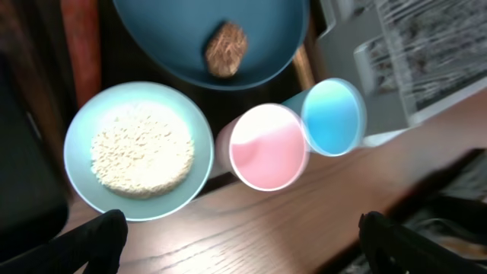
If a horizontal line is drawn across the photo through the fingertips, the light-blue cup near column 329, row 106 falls above it.
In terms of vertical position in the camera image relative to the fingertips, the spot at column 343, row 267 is further down.
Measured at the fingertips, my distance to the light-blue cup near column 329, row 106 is 24.0cm.
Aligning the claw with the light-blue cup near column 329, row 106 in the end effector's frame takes 10.2cm right and 2.6cm down.
